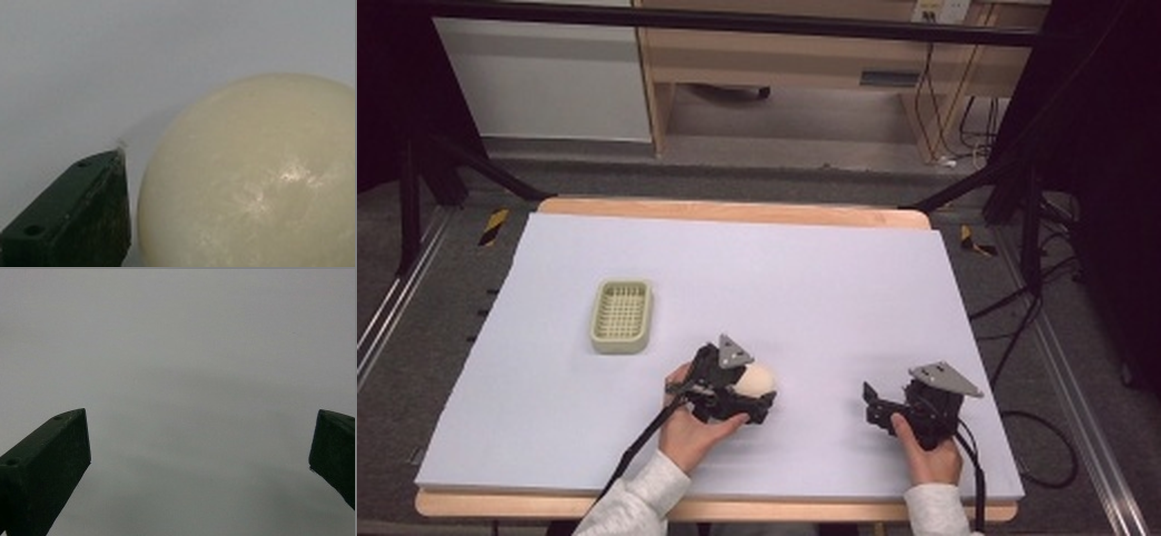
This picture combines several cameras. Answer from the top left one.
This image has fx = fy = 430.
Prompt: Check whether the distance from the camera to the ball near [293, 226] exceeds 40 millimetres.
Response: Yes

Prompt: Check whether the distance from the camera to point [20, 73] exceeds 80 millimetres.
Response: Yes

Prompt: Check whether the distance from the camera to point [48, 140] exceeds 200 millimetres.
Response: No

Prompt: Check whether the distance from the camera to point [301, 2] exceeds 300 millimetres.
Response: No

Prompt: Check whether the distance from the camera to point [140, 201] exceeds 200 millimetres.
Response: No

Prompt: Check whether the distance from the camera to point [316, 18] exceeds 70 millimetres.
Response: Yes

